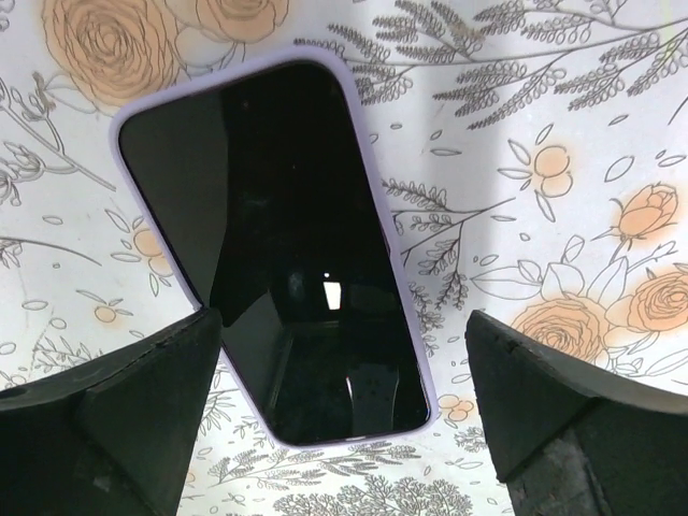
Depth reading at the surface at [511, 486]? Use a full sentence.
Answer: Relative to the camera, the surface at [511, 486] sits at a depth of 10.7 centimeters.
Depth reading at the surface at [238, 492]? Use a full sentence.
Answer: Relative to the camera, the surface at [238, 492] sits at a depth of 22.2 centimeters.
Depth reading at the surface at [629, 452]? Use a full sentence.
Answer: Relative to the camera, the surface at [629, 452] sits at a depth of 6.3 centimeters.
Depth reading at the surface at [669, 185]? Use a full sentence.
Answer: Relative to the camera, the surface at [669, 185] sits at a depth of 13.2 centimeters.
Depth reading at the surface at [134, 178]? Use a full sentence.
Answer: Relative to the camera, the surface at [134, 178] sits at a depth of 13.7 centimeters.
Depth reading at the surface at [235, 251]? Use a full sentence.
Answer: Relative to the camera, the surface at [235, 251] sits at a depth of 14.6 centimeters.
